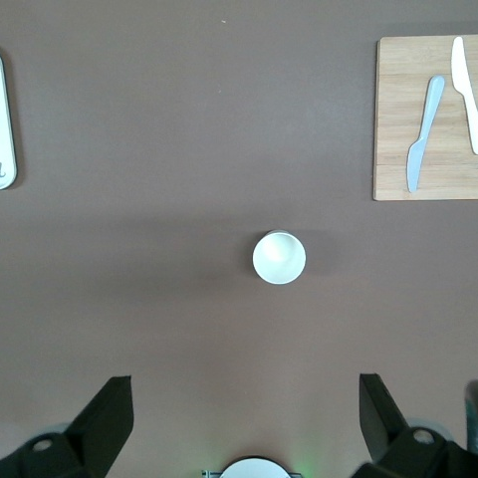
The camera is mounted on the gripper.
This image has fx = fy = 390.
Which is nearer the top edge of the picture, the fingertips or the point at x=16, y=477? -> the fingertips
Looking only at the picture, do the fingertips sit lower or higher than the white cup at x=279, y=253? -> lower
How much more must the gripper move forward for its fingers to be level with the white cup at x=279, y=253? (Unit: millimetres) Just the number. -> 433
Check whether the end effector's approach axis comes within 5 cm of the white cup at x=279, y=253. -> yes
